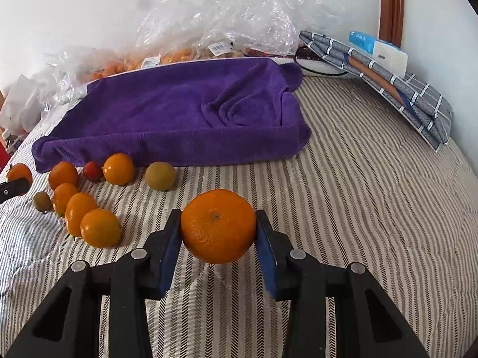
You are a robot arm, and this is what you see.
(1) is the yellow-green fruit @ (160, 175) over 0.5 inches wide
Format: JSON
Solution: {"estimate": true}
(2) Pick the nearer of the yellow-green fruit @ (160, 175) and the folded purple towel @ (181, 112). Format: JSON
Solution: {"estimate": "yellow-green fruit"}
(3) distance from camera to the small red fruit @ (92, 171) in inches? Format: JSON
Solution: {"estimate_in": 7.7}
